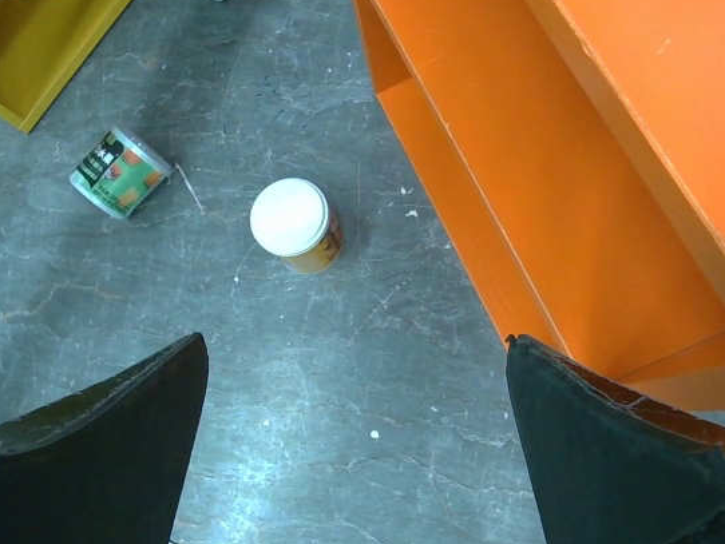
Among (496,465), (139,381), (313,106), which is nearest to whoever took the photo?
(139,381)

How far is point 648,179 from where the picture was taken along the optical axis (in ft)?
0.42

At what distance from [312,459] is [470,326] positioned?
179 mm

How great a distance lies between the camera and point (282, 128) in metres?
0.54

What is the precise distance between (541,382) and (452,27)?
0.26 m

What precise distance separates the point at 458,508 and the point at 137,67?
1.852ft

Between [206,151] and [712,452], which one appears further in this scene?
[206,151]

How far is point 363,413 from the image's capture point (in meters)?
0.45

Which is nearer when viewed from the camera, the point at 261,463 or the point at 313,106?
the point at 261,463

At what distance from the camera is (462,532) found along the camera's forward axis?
16.21 inches

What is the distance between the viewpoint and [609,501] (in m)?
0.09

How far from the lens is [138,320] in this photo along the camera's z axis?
50.7 cm

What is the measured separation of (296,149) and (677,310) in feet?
1.25

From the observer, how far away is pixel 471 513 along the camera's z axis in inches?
16.32

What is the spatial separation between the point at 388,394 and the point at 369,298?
0.09 meters

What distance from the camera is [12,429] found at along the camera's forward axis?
0.273 feet

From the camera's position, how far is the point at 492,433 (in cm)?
42.9

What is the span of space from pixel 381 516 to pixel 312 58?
45.3 centimetres

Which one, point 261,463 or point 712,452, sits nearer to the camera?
point 712,452

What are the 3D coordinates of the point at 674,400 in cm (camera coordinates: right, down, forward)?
(10.0, 4.1, 16.5)

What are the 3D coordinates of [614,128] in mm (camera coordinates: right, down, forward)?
(63, -36, 131)

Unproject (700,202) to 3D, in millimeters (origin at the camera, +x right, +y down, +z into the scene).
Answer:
(73, -15, 114)

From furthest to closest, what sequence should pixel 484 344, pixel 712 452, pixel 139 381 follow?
pixel 484 344, pixel 139 381, pixel 712 452
